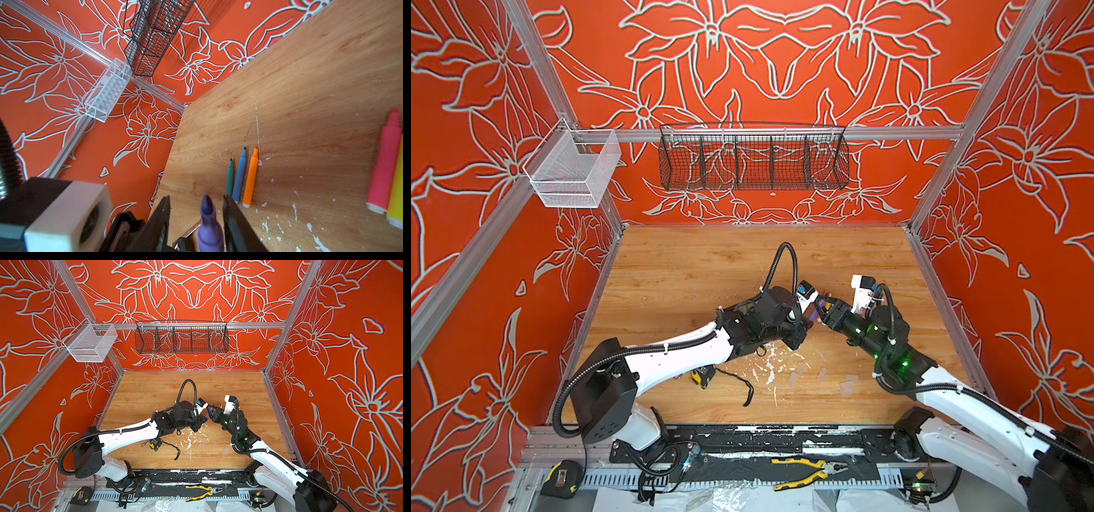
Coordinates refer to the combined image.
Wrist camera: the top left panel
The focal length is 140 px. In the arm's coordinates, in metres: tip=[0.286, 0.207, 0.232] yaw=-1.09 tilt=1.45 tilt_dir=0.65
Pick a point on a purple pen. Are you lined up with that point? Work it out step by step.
Purple pen: pixel (209, 229)
Where the gripper would land if it went straight down: (336, 250)
Error right in the image ~ 0.014 m, ignoring height (the point only appears left of the landing spot because of the viewpoint)
Error up in the image ~ -0.017 m, ignoring height (the point only appears above the landing spot because of the viewpoint)
Image right, in the arm's axes = (cos(yaw), sin(yaw)) = (cos(-1.09), sin(-1.09)) = (0.462, -0.887)
Image up, in the arm's axes = (-sin(yaw), cos(yaw)) = (0.887, 0.462)
Move = error right * image right + error up * image up = 0.014 * (0.462, -0.887) + (-0.017) * (0.887, 0.462) = (-0.009, -0.020) m
Goal = tip + move = (0.286, 0.207) + (-0.009, -0.020) = (0.277, 0.187) m
Distance to move = sqrt((-0.009)**2 + (-0.020)**2) = 0.022 m
Lined up (within 0.02 m)? 0.022 >= 0.02, so no
